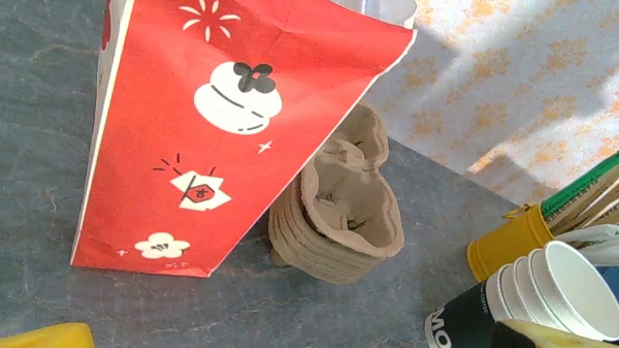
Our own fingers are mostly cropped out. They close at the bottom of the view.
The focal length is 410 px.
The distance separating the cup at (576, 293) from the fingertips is 36 cm.
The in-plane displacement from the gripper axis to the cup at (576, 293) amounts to 25 cm right and 16 cm down.
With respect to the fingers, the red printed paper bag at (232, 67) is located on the left.
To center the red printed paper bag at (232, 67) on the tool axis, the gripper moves 2 cm left and 4 cm up.
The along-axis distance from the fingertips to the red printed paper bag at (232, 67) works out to 11 cm.
